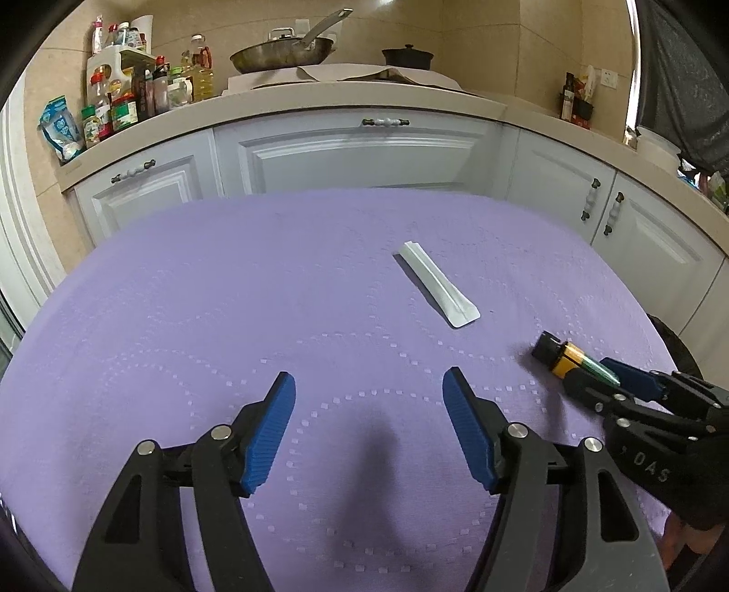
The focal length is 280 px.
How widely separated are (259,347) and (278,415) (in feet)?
0.269

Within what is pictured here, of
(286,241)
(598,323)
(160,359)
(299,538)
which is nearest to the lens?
(299,538)

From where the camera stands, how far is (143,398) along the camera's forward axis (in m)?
0.128

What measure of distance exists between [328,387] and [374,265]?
0.390 ft

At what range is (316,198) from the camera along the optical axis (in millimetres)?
344

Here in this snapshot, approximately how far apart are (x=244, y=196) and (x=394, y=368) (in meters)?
0.342

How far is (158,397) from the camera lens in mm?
131

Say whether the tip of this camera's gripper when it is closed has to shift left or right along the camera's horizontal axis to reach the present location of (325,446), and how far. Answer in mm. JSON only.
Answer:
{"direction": "left", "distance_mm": 21}

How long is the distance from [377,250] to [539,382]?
0.174 metres

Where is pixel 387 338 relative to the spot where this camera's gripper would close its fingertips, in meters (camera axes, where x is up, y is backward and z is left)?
(0.014, -0.045, -0.012)

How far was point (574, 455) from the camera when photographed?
6.1 centimetres

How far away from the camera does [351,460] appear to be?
11.9cm

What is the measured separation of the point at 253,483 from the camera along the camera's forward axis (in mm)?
63

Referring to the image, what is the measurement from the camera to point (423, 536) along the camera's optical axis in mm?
91

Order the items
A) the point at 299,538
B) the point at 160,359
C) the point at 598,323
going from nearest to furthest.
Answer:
the point at 299,538, the point at 160,359, the point at 598,323

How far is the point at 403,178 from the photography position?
69.4 cm

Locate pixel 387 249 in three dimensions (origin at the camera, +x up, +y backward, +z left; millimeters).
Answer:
(51, -252, -18)

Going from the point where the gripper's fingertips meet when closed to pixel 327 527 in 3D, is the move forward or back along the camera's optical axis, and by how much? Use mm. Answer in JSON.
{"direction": "back", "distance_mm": 37}

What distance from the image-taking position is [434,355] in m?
0.166

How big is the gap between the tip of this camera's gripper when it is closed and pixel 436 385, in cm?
4.5

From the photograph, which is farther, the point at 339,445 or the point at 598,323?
the point at 598,323

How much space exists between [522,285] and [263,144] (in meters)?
0.571

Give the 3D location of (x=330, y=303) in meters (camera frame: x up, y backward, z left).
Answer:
(0.002, -0.198, 0.028)

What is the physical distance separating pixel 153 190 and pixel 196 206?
0.255 m

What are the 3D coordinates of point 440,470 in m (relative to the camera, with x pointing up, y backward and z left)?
(-0.079, -0.115, -0.034)

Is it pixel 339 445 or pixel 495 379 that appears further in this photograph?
pixel 495 379

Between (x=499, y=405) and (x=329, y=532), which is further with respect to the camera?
(x=499, y=405)
